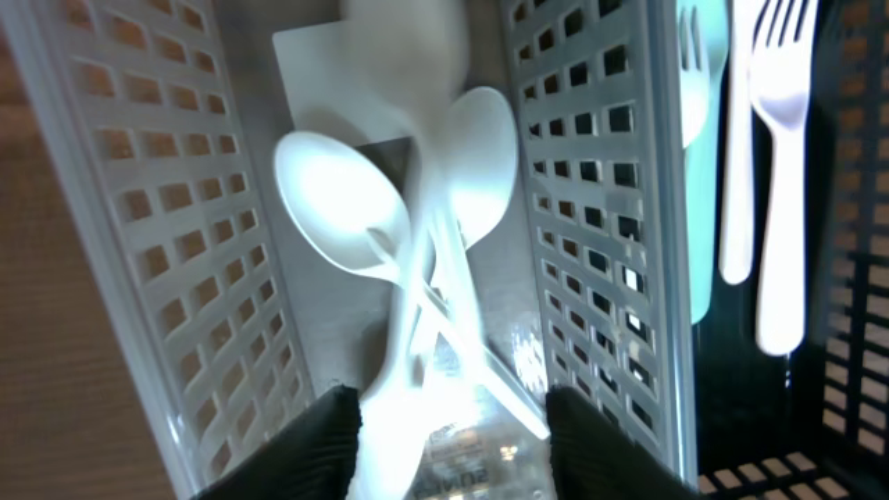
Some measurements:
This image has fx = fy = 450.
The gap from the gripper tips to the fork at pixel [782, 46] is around 19 centimetres.
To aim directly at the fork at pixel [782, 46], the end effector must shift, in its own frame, up.
